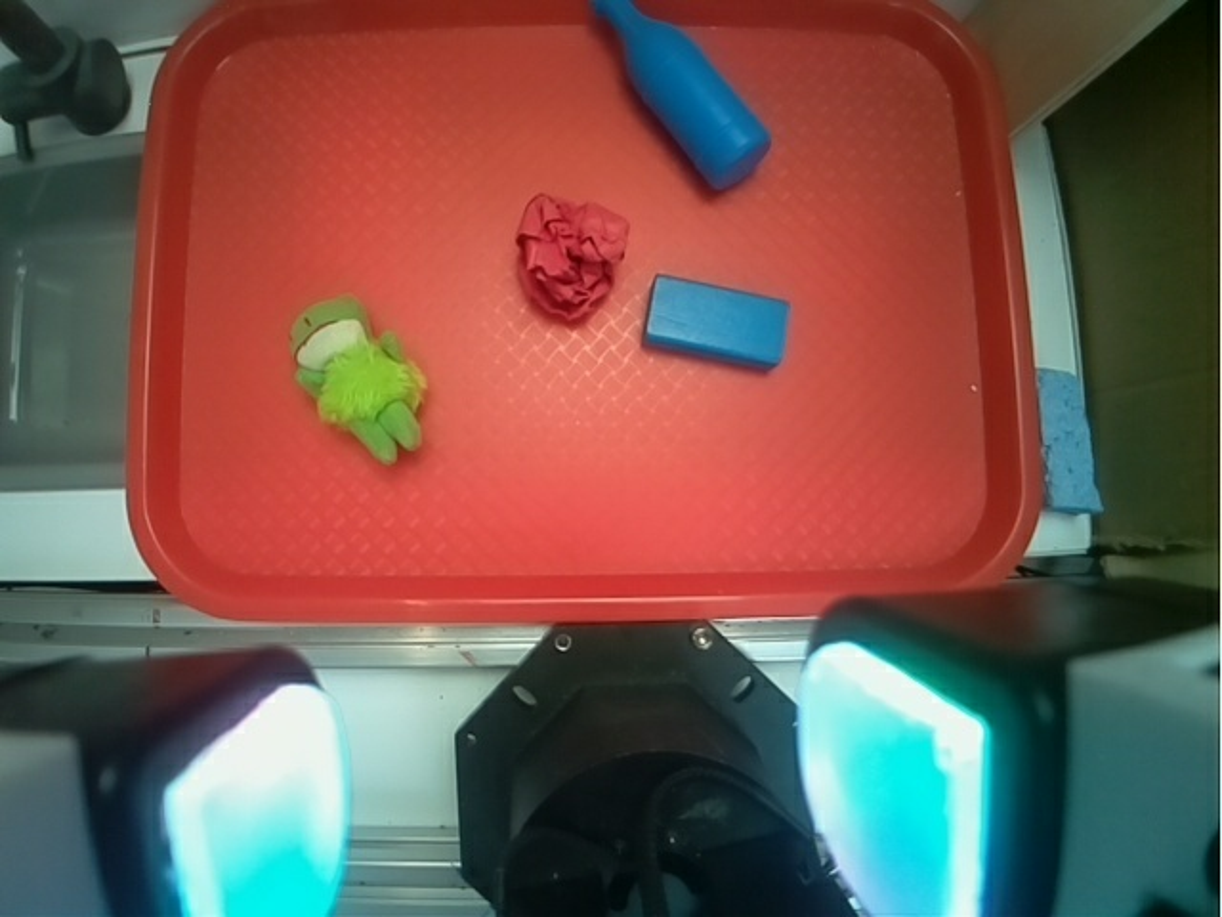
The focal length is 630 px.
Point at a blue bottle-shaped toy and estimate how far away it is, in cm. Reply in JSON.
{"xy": [684, 94], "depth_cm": 27.6}
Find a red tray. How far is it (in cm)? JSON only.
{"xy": [573, 533], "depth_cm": 29.3}
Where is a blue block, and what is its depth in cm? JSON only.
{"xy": [716, 319], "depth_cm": 28.5}
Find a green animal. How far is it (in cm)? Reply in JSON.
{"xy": [356, 373], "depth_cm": 25.4}
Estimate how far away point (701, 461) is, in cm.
29.6
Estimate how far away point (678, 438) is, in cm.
29.6
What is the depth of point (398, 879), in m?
0.288
